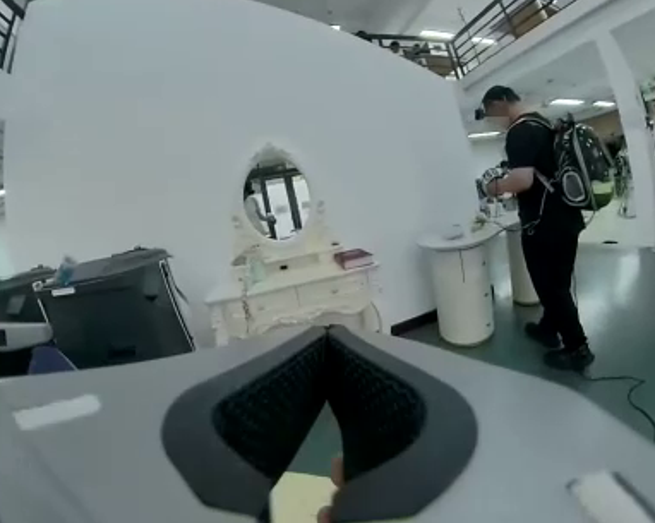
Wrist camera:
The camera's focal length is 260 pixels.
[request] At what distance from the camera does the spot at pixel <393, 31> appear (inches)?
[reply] 161.4
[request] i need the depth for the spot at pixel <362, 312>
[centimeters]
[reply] 189.0
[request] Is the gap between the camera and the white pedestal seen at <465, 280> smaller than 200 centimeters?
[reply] Yes
